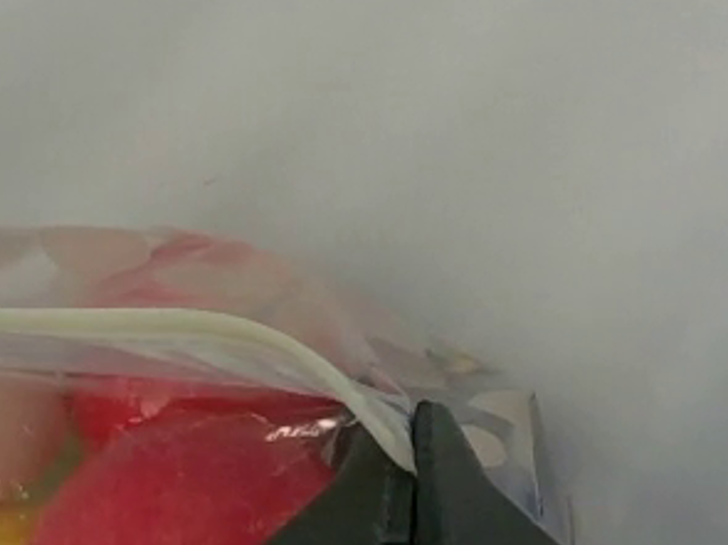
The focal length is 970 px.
What distance separates point (687, 35) from point (588, 464)?
A: 7 centimeters
B: 20 centimeters
C: 12 centimeters
D: 4 centimeters
=> B: 20 centimeters
What distance separates point (558, 432) from point (401, 85)?
A: 31 centimeters
B: 18 centimeters
=> B: 18 centimeters
What distance separates point (447, 48) from point (287, 171)?
A: 9 centimeters
B: 17 centimeters
=> A: 9 centimeters
From this vantage point, how far off is point (687, 35)?
A: 9 centimeters
B: 41 centimeters
C: 25 centimeters
D: 15 centimeters
=> B: 41 centimeters
Okay, point (447, 48) versus point (502, 272): which one's closer to the camera?
A: point (502, 272)
B: point (447, 48)
=> A: point (502, 272)
